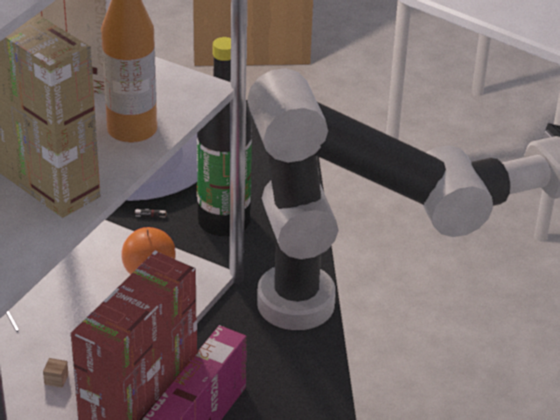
Quick one: depth of the block at (55, 373)?
Options: 3.7 m | 0.9 m | 1.8 m | 0.4 m
1.8 m
Estimate the distance from the camera to pixel (119, 64).
Options: 10.7 m | 1.7 m | 3.1 m | 5.8 m
1.7 m
Range to the box at (136, 341)?
Options: 13.9 m | 6.8 m | 1.6 m | 3.4 m
1.6 m
Under 1 m from the camera, the battery at (150, 213)?
Options: No | Yes
No
